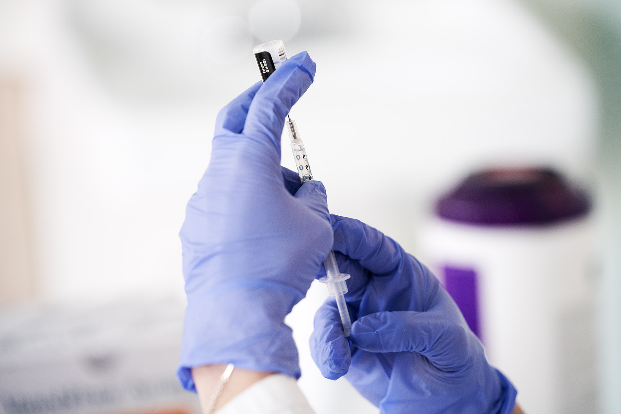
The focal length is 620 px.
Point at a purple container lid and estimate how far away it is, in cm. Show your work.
Pixel: (513, 198)
Edge pixels: (437, 201), (588, 196)
Size in pixels = √((588 - 437)² + (201 - 196)²) = 151 px
Physical size ≈ 14.5 cm
Depth = focal length · physical size / size in pixels = 620 · 14.5 / 151 = 59.5 cm
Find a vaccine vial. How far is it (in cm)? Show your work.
Pixel: (269, 57)
Edge pixels: (260, 76), (277, 40)
Size in pixels = √((277 - 260)² + (76 - 40)²) = 40 px
Physical size ≈ 2.2 cm
Depth = focal length · physical size / size in pixels = 620 · 2.2 / 40 = 34.1 cm
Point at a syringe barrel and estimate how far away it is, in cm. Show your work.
Pixel: (298, 152)
Edge pixels: (289, 119), (306, 180)
Size in pixels = √((306 - 289)² + (180 - 119)²) = 63 px
Physical size ≈ 3.6 cm
Depth = focal length · physical size / size in pixels = 620 · 3.6 / 63 = 35.4 cm
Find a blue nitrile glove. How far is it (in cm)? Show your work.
Pixel: (252, 236)
Edge pixels: (234, 362), (284, 62)
Size in pixels = √((284 - 234)² + (362 - 62)²) = 304 px
Physical size ≈ 14.9 cm
Depth = focal length · physical size / size in pixels = 620 · 14.9 / 304 = 30.4 cm
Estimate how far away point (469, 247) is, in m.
0.615
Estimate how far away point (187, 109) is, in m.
0.697
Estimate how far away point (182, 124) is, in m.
0.699
